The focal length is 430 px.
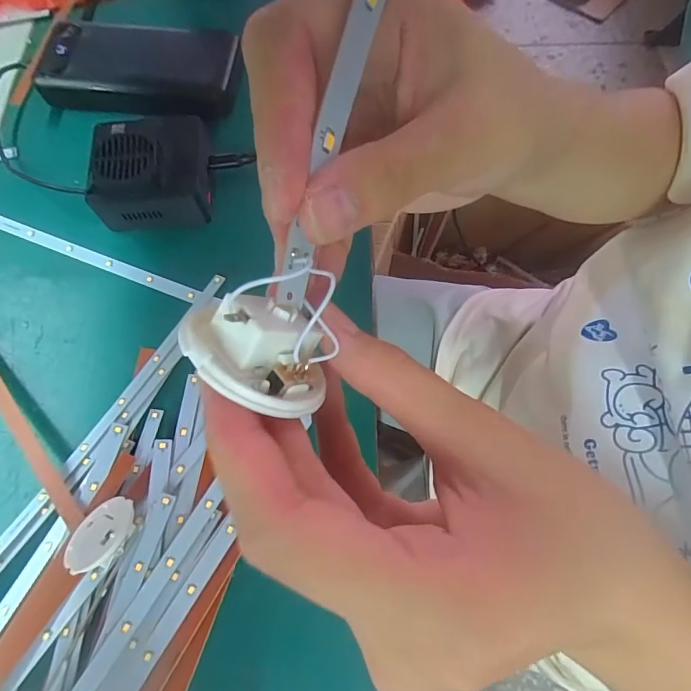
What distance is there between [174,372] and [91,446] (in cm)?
6.4

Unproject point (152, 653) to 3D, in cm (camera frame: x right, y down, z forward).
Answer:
(-9.4, 15.1, 21.1)

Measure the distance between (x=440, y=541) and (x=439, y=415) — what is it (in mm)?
32

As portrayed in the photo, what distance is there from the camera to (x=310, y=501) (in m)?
0.087

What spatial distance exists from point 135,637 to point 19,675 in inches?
2.39

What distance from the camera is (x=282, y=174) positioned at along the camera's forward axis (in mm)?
94

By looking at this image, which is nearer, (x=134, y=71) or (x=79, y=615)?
(x=79, y=615)

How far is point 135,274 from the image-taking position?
1.005ft

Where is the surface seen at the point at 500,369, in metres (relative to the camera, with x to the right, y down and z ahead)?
(0.136, 0.021, 0.379)

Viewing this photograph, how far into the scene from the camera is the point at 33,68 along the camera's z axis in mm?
347

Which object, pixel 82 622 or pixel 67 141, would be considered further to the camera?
pixel 67 141

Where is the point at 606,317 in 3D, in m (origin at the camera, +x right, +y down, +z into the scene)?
(0.194, -0.020, 0.324)

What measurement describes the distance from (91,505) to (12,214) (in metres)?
0.226

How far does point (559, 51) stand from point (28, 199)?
1.596m

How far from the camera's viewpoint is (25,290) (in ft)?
0.994

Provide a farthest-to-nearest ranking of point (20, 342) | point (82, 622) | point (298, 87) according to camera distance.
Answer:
1. point (20, 342)
2. point (82, 622)
3. point (298, 87)

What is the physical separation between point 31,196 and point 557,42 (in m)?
1.605

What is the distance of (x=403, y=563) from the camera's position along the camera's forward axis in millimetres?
80

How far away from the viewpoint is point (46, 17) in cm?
38.8

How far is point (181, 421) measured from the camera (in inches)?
10.53

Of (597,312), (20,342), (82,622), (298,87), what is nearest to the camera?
(298,87)

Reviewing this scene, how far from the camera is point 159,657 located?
0.691 feet

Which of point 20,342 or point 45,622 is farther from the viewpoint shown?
point 20,342
